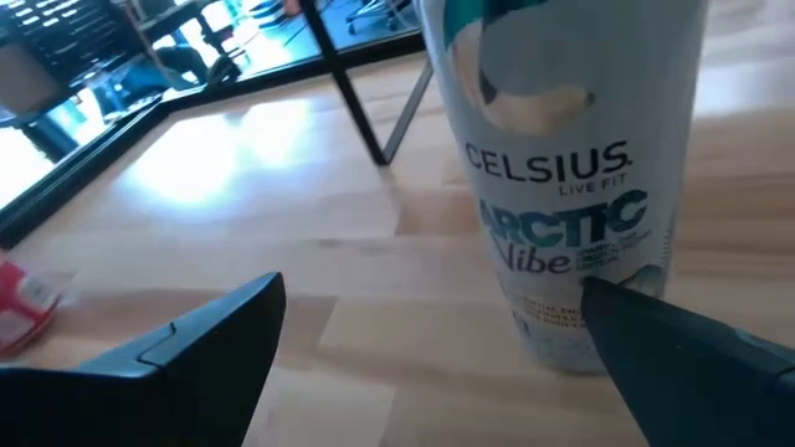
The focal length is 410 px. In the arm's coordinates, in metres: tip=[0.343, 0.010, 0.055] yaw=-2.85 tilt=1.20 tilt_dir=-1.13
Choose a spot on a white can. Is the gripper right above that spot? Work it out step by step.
White can: pixel (567, 72)
Spot straight below the gripper: (500, 401)
Gap right in the image ≈ 0.040 m
Gap up in the image ≈ 0.007 m
Image right, in the arm's axes = (cos(yaw), sin(yaw)) = (cos(-2.85), sin(-2.85)) = (-0.958, -0.287)
Image up, in the arm's axes = (-sin(yaw), cos(yaw)) = (0.287, -0.958)
Move = gap right × image right + gap up × image up = 0.040 × (-0.958, -0.287) + 0.007 × (0.287, -0.958) = (-0.036, -0.018) m
Target = tip + move = (0.343, 0.010) + (-0.036, -0.018) = (0.307, -0.008) m
Distance to move = √((-0.036)² + (-0.018)²) = 0.040 m
Lined up (within 0.02 m)? 0.040 ≥ 0.02, so no
